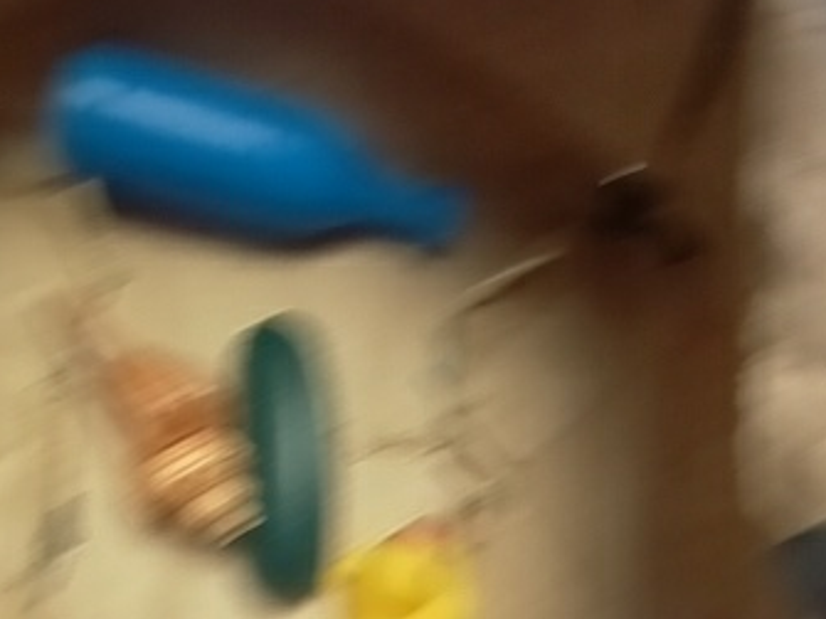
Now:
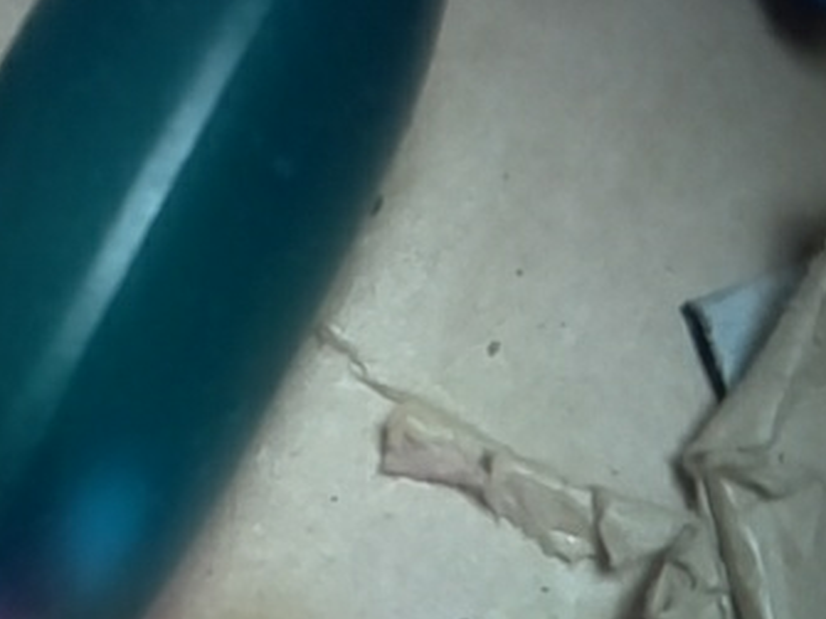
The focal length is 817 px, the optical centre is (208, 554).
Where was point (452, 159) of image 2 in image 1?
[364, 380]
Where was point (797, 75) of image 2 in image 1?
[459, 301]
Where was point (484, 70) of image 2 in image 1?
[363, 348]
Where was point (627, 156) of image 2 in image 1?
[414, 355]
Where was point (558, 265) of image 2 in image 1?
[406, 398]
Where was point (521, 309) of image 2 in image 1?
[401, 415]
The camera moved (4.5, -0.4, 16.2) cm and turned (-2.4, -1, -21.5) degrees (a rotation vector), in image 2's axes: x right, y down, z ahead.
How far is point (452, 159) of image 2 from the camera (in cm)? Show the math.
Same point in image 1: (364, 380)
Lens distortion: too large to triangulate
Depth ≈ 7.1 cm
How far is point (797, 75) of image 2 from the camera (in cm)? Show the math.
Same point in image 1: (459, 301)
Lens distortion: too large to triangulate
Depth ≈ 7.3 cm
